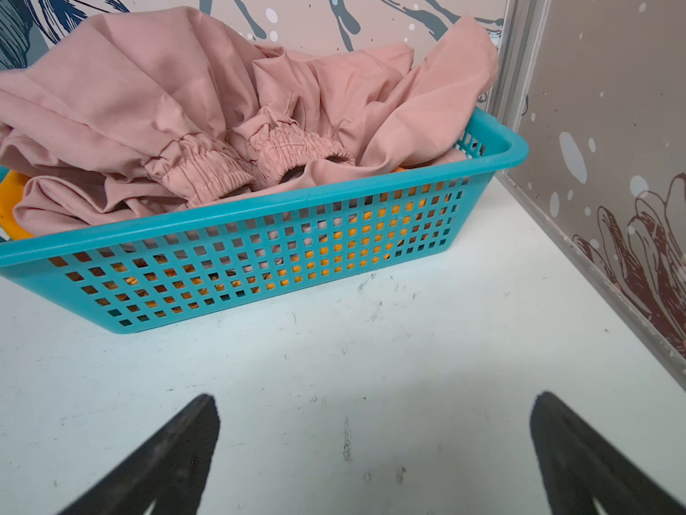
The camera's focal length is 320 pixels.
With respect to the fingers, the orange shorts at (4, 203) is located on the left.
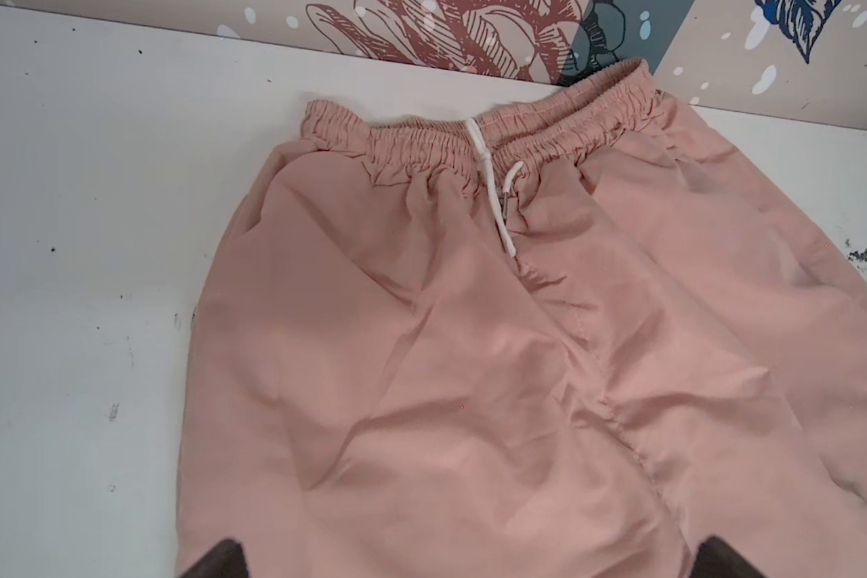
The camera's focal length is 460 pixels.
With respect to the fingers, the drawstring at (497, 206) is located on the right.
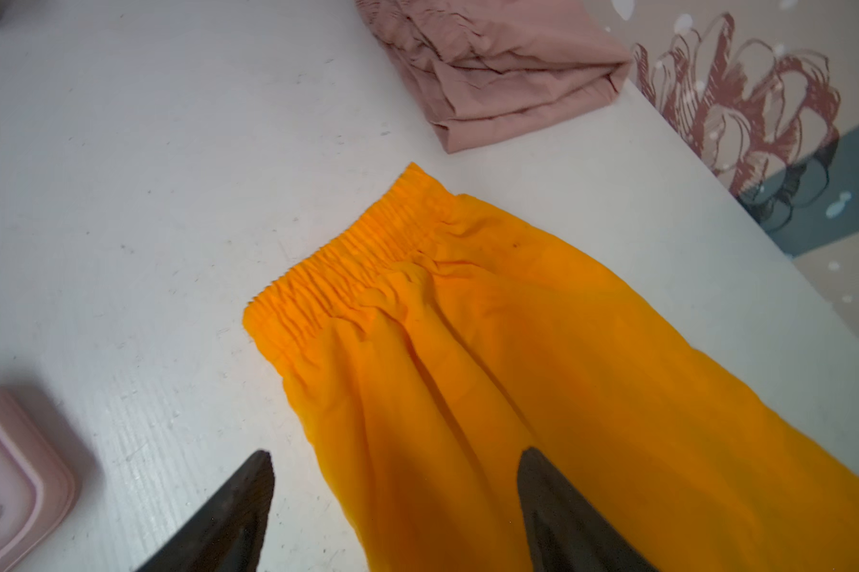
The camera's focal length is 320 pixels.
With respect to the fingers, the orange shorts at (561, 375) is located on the right.
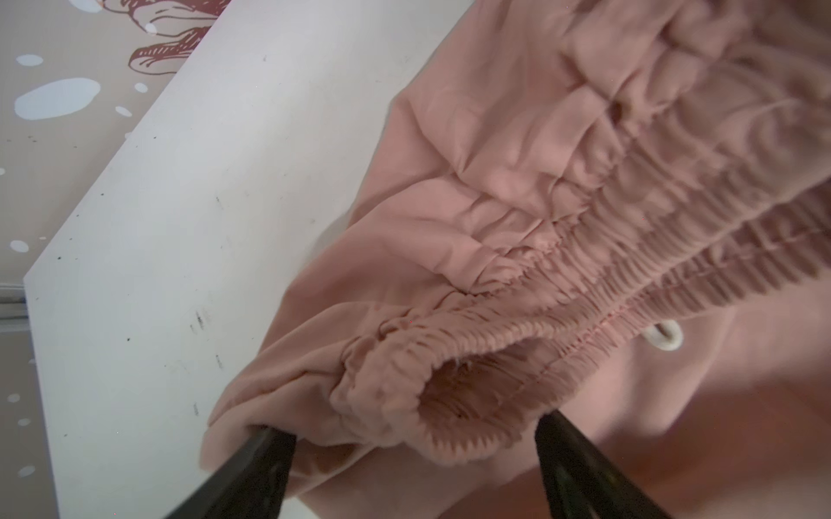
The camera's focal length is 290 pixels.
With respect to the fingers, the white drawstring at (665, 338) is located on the right.
